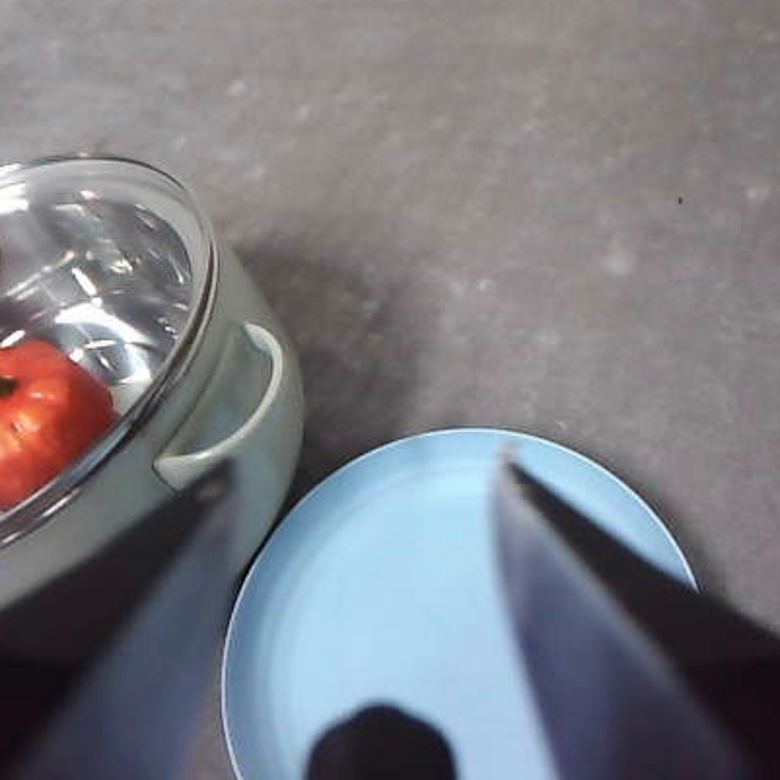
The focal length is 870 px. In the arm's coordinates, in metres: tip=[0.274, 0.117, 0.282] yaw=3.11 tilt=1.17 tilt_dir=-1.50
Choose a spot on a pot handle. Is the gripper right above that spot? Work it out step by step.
Pot handle: at (228, 409)
Where the gripper would land: below the picture
Error right in the picture ≈ -0.094 m
Error up in the picture ≈ 0.152 m
Picture right, in the arm's axes = (cos(yaw), sin(yaw)) = (cos(3.11), sin(3.11)) = (-1.000, 0.032)
Picture up, in the arm's axes = (-sin(yaw), cos(yaw)) = (-0.032, -1.000)
Move = error right × picture right + error up × picture up = -0.094 × (-1.000, 0.032) + 0.152 × (-0.032, -1.000) = (0.089, -0.155) m
New position = tip + move = (0.274, 0.117) + (0.089, -0.155) = (0.363, -0.038) m
Length of the move = √(0.089² + (-0.155)²) = 0.179 m
Lined up (within 0.02 m)? 0.179 ≥ 0.02, so no
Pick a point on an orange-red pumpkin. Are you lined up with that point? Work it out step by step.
Orange-red pumpkin: at (16, 423)
Where the gripper would land: below the picture
Error right in the picture ≈ -0.196 m
Error up in the picture ≈ 0.165 m
Picture right, in the arm's axes = (cos(yaw), sin(yaw)) = (cos(3.11), sin(3.11)) = (-1.000, 0.032)
Picture up, in the arm's axes = (-sin(yaw), cos(yaw)) = (-0.032, -1.000)
Move = error right × picture right + error up × picture up = -0.196 × (-1.000, 0.032) + 0.165 × (-0.032, -1.000) = (0.191, -0.171) m
New position = tip + move = (0.274, 0.117) + (0.191, -0.171) = (0.465, -0.054) m
Length of the move = √(0.191² + (-0.171)²) = 0.256 m
Lined up (within 0.02 m)? 0.256 ≥ 0.02, so no
